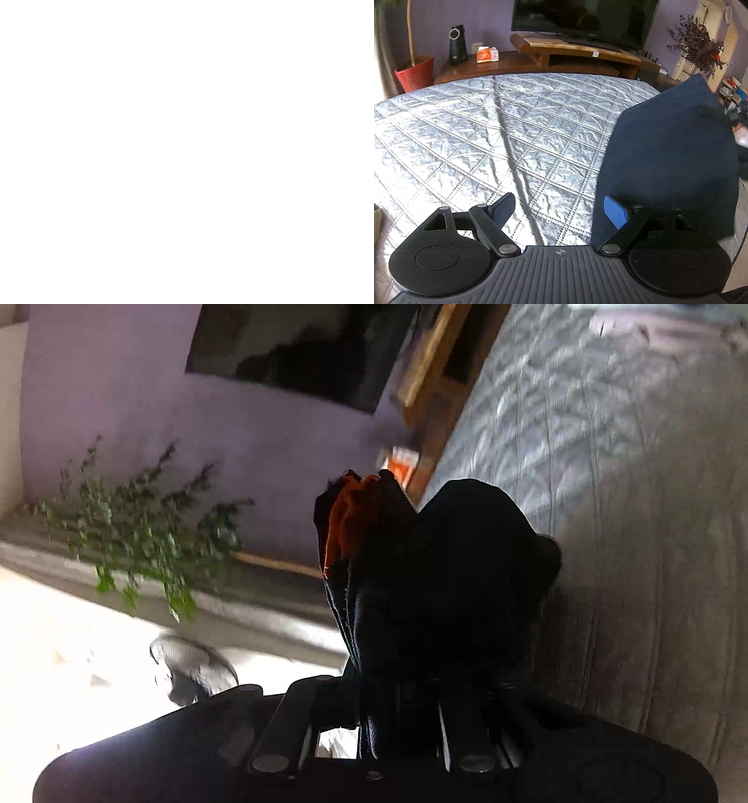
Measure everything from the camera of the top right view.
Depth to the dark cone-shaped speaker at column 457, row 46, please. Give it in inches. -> 29.0 in
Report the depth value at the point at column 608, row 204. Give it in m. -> 0.126 m
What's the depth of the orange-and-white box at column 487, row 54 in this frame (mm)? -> 821 mm
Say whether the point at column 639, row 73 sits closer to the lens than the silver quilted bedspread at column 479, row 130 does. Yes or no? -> no
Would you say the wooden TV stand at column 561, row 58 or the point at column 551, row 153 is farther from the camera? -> the wooden TV stand at column 561, row 58
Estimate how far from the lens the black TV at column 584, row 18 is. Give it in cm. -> 84.9 cm
